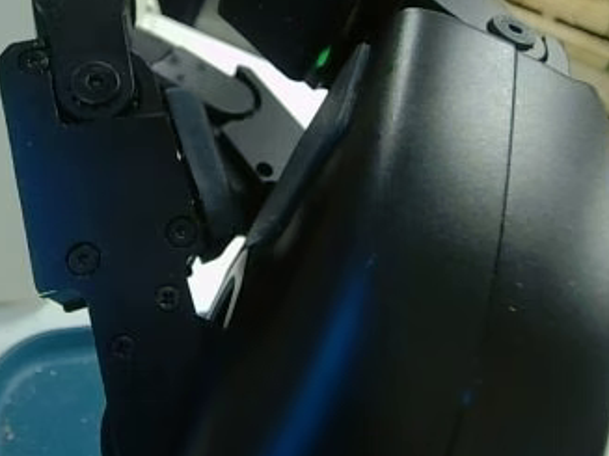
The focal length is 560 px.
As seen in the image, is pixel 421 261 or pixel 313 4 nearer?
pixel 421 261

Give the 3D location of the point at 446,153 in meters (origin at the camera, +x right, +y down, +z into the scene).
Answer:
(0.015, -0.008, 0.064)

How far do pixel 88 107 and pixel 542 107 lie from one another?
59 mm

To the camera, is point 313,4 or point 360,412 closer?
point 360,412

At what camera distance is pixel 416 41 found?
72 millimetres

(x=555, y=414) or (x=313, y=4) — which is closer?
(x=555, y=414)

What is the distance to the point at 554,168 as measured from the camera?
0.224 feet

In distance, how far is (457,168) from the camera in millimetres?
64

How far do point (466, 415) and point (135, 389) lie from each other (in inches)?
1.58

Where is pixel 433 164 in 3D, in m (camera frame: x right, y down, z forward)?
(0.014, -0.007, 0.063)

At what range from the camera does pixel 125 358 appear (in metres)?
0.073

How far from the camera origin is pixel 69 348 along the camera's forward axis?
0.793 ft

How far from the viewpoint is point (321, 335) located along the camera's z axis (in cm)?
5.7

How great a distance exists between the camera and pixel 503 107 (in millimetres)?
71

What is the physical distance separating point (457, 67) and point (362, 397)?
4.1 cm

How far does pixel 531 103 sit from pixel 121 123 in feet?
0.174

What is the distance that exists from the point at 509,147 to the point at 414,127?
0.012 m

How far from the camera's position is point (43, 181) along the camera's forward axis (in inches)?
2.81

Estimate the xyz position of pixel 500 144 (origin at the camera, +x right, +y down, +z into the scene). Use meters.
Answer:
(0.022, -0.010, 0.067)

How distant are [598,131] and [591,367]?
0.031 metres

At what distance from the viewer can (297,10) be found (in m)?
0.088
